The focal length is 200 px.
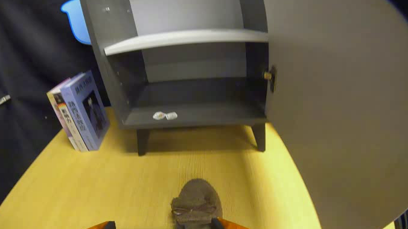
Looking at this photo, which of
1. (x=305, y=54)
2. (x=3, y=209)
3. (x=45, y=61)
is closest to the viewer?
(x=305, y=54)

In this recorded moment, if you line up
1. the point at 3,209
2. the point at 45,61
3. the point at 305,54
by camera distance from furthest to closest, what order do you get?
the point at 45,61 → the point at 3,209 → the point at 305,54

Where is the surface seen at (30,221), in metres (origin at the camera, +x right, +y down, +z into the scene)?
(-0.442, 0.310, 0.289)

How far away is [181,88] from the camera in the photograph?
0.64 metres

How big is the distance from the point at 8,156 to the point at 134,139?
744 mm

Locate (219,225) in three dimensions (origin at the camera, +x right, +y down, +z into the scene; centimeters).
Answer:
(1.5, 9.0, 12.1)

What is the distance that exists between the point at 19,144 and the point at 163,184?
2.948ft

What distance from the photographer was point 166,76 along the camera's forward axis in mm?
690

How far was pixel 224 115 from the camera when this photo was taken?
467 mm

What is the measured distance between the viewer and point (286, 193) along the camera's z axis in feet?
1.23

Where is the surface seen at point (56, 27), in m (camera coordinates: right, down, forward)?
(-0.577, -0.463, 0.588)

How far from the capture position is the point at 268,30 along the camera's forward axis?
0.35 metres

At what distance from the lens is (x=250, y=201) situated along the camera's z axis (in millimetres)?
367

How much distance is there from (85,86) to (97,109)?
0.11 metres

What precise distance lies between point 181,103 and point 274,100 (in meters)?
0.26

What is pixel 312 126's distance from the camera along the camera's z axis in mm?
244

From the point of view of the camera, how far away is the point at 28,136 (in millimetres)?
736

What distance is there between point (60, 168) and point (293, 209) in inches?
26.10

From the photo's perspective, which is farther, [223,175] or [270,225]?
[223,175]

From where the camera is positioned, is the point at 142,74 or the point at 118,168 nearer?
the point at 118,168

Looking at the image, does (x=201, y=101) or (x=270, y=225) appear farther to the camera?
(x=201, y=101)

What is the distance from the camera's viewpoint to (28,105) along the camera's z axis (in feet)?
2.31

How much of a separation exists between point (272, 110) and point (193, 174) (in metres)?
0.25
